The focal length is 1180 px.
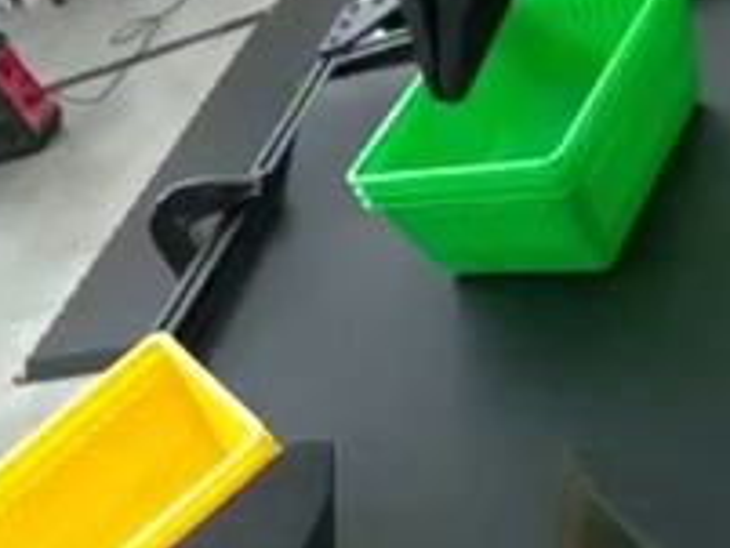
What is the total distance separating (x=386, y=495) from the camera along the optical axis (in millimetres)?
499

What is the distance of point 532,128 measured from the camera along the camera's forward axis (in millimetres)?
622

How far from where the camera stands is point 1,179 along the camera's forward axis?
3804 mm

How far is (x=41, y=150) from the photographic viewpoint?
3850 millimetres

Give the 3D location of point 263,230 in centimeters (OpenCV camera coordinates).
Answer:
(-6.3, -2.6, 72.0)

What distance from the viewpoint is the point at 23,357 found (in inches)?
111.04

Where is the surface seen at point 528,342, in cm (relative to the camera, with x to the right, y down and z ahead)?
(7.2, 3.1, 52.8)

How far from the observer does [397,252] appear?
63.3 centimetres

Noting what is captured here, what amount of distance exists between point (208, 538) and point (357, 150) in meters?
0.667

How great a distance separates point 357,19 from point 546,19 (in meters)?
0.284

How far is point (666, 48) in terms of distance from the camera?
1.807ft

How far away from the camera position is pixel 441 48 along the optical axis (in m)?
0.431

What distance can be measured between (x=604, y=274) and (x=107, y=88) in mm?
3697

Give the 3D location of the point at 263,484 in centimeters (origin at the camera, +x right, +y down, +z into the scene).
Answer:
(-0.8, 1.7, 9.5)

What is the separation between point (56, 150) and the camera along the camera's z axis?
378.5 cm
